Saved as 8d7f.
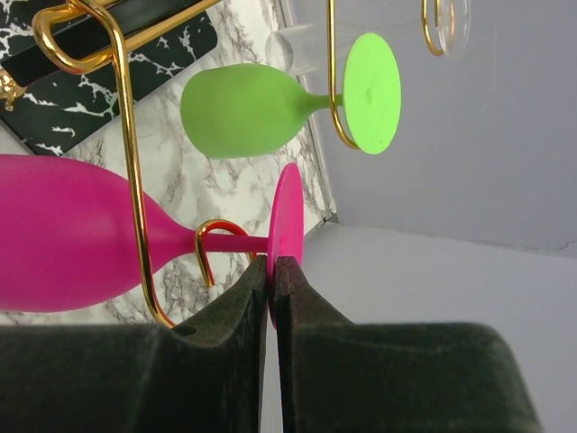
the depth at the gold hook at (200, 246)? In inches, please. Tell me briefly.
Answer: Somewhere near 6.2 in.
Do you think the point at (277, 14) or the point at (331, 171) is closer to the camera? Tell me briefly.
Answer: The point at (277, 14) is in front.
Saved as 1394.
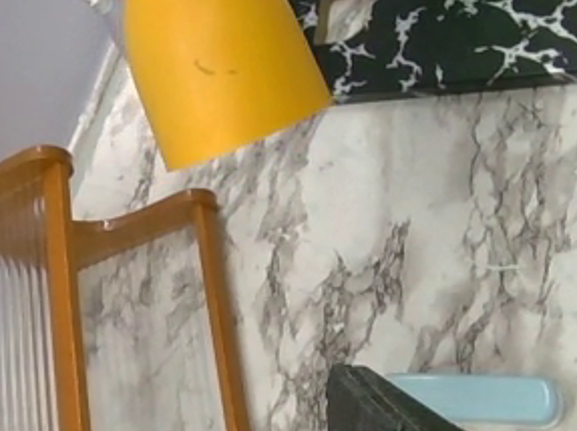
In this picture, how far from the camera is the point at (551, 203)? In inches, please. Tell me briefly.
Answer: Roughly 21.6 in from the viewpoint.
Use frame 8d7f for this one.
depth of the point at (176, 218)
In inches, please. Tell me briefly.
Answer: Estimated at 18.3 in.
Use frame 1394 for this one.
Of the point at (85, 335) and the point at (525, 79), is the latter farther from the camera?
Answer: No.
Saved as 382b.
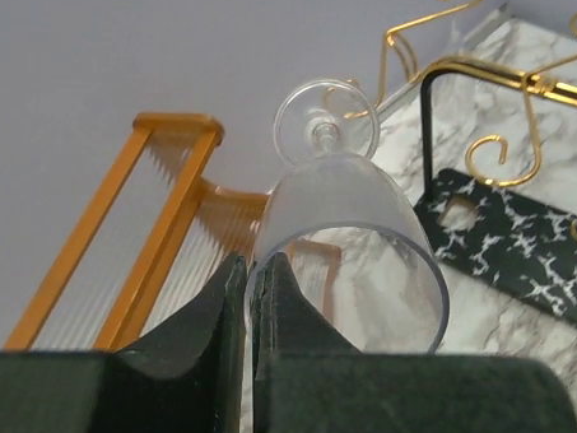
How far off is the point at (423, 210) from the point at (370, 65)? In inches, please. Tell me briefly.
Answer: roughly 10.6 in
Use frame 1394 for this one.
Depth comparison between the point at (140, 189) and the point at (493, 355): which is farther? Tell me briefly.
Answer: I think the point at (140, 189).
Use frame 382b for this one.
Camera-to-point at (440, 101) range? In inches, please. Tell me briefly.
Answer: I'd estimate 33.3 in.
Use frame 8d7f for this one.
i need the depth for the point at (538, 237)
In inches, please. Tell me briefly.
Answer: Looks like 21.0 in.
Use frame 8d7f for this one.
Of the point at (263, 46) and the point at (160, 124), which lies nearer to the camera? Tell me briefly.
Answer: The closer one is the point at (160, 124).
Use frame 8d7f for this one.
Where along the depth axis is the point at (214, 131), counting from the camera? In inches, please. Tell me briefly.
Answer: The point at (214, 131) sits about 11.6 in away.
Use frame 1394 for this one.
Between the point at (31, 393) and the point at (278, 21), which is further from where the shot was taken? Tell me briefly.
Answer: The point at (31, 393), I'd say.
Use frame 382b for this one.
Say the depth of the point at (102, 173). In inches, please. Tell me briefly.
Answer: The depth is 24.7 in.
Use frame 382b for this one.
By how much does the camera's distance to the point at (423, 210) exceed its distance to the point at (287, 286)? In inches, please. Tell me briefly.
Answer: My estimate is 23.6 in.
